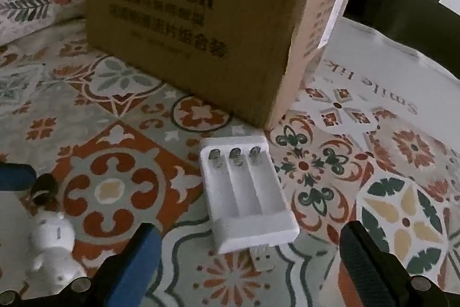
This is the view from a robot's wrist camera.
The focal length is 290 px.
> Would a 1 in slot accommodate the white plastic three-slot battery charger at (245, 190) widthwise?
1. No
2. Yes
1
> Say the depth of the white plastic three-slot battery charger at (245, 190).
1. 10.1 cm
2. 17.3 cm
2
